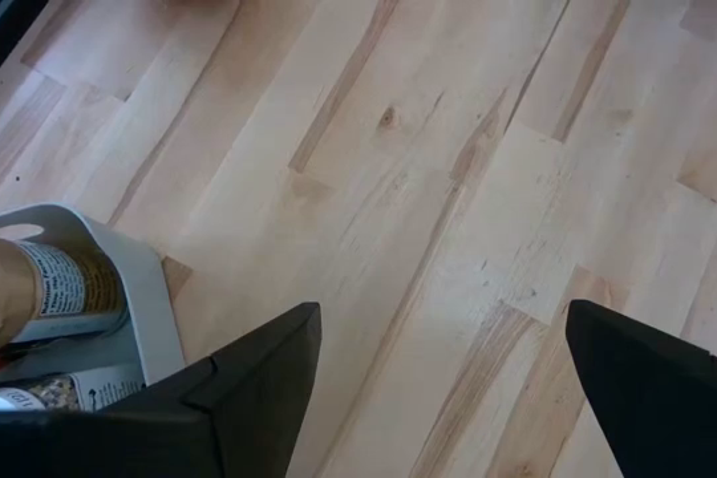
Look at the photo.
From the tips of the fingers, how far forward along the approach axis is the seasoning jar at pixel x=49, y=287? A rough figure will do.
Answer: About 4 in
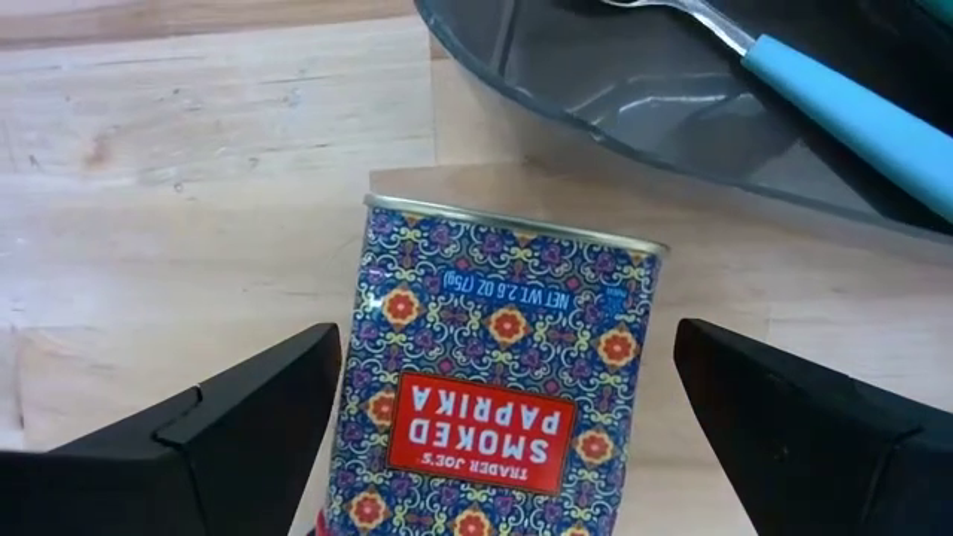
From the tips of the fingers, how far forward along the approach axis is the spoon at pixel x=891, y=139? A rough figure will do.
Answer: About 1 in
